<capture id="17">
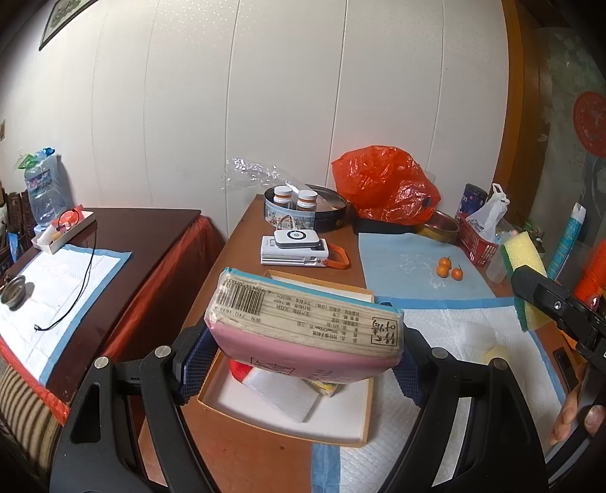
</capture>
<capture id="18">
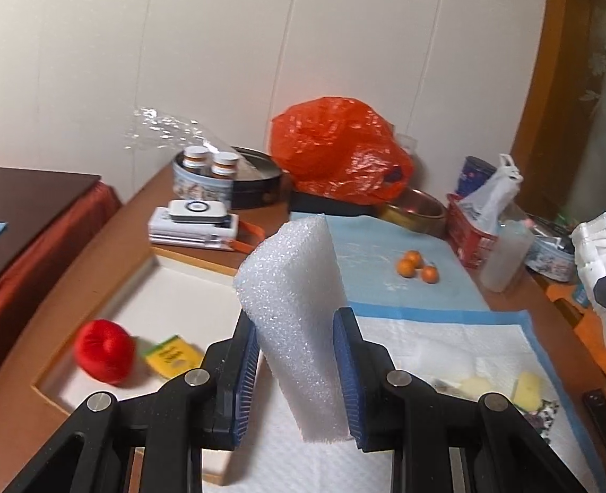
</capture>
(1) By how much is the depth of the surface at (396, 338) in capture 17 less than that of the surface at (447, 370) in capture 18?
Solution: 30.5 cm
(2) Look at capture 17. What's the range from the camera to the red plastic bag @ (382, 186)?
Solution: 60.2 cm
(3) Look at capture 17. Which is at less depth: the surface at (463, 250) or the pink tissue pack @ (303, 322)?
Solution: the pink tissue pack @ (303, 322)
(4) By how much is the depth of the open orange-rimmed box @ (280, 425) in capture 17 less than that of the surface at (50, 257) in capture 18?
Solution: 34.0 cm
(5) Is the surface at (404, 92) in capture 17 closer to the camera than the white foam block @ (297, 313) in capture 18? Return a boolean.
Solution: false
